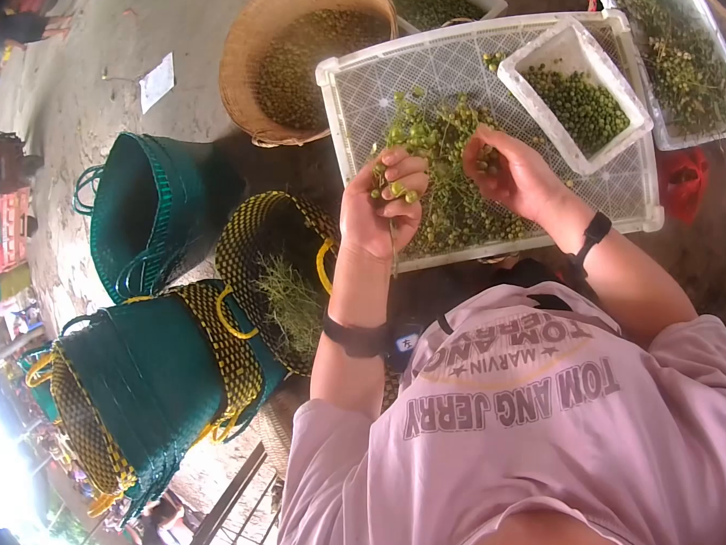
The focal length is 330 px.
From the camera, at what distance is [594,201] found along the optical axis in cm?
68.4

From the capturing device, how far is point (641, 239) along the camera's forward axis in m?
0.994

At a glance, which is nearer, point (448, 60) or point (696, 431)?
point (696, 431)

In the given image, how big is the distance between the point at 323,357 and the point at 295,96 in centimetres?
100.8

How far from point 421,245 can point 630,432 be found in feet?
2.450

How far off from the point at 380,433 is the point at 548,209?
284 millimetres

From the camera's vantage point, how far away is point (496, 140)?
12.29 inches

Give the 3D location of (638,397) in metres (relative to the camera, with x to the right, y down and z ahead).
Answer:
(0.173, 0.084, 0.148)

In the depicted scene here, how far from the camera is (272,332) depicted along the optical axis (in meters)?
1.293

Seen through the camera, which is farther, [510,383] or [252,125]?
[252,125]

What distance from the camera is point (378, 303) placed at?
37.7cm

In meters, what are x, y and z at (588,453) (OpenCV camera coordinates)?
(0.131, 0.115, 0.146)

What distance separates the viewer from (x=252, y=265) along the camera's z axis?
1.388 m

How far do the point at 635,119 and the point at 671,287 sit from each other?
1.787 feet

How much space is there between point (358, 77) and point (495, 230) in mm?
551

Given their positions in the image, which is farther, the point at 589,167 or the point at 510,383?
the point at 589,167

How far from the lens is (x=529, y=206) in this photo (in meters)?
0.335

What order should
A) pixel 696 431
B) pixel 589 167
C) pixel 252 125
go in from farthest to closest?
1. pixel 252 125
2. pixel 589 167
3. pixel 696 431

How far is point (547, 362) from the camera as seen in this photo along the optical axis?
0.671ft

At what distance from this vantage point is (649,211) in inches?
24.24

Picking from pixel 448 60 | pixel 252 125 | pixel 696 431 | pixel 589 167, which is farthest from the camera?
pixel 252 125

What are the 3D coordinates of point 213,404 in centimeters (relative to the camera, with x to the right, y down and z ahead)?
(-54.7, 44.5, 101.5)

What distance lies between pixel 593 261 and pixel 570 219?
5.4 cm
